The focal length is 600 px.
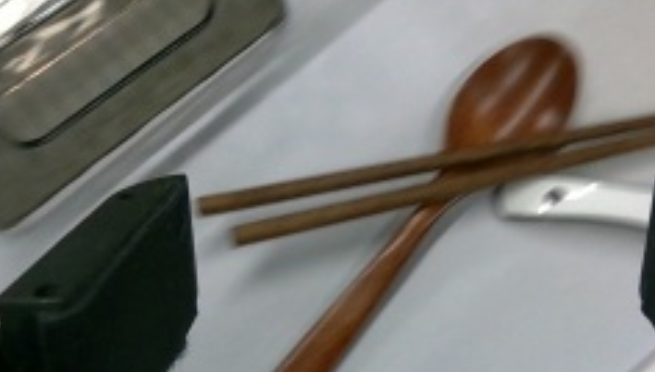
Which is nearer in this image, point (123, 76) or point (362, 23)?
point (123, 76)

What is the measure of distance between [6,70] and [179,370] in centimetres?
11.2

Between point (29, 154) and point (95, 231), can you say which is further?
point (29, 154)

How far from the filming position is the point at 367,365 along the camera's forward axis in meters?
0.209

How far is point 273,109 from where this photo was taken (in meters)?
0.248

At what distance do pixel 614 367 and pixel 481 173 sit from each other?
8.0 cm

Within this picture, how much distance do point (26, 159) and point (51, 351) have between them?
0.171m

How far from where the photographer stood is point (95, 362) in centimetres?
7.0

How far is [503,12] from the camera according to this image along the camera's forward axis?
9.95 inches

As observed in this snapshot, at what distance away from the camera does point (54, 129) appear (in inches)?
8.56

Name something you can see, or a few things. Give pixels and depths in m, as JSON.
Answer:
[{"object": "chopsticks", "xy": [531, 151], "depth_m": 0.216}]

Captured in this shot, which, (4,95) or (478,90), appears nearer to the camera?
(4,95)

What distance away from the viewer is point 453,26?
25.3 centimetres

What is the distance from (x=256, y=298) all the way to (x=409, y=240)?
5.9 centimetres

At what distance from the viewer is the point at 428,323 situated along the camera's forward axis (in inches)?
8.33

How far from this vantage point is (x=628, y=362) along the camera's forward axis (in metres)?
0.200

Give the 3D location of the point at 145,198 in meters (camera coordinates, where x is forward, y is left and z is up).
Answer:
(0.090, 0.026, -0.002)

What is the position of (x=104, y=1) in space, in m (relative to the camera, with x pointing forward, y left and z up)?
(0.188, 0.068, 0.057)
